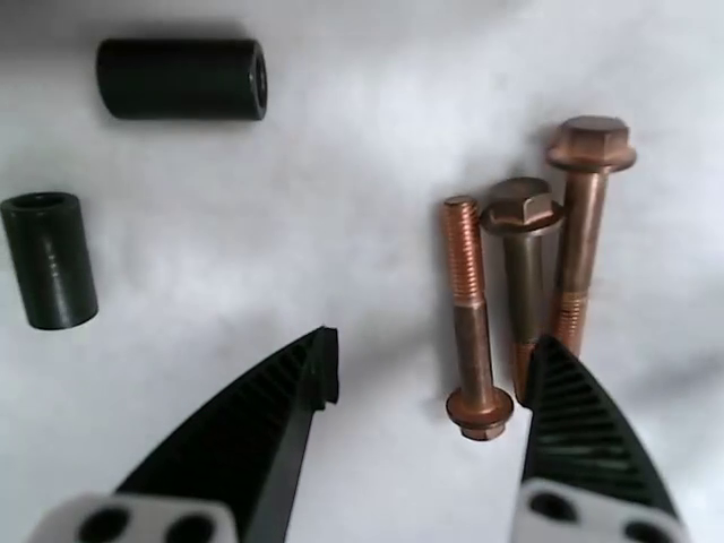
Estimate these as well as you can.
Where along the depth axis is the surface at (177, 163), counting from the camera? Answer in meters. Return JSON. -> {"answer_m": 0.139}
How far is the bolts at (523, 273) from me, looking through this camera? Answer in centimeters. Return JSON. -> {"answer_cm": 14.0}
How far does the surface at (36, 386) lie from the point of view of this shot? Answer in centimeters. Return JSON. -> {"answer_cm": 16.6}
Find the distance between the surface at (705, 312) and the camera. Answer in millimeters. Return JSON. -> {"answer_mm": 157}
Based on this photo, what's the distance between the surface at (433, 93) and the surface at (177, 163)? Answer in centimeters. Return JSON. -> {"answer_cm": 7.1}
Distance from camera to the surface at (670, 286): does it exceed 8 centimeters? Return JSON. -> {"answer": true}
